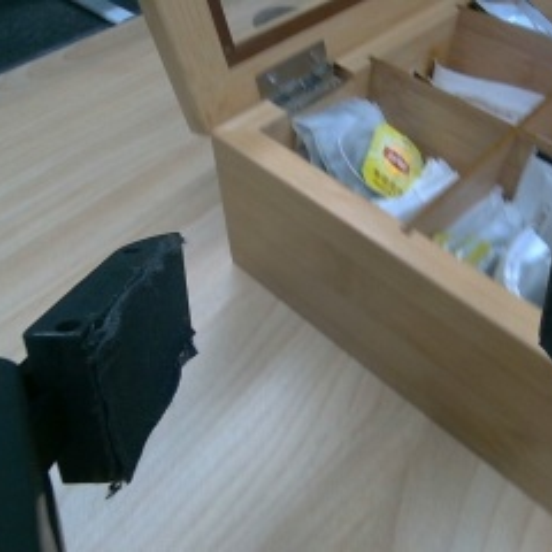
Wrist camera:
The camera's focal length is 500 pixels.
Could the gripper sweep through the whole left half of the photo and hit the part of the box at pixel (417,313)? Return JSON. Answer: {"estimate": "no"}
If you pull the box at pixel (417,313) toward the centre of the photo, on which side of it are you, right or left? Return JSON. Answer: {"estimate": "left"}
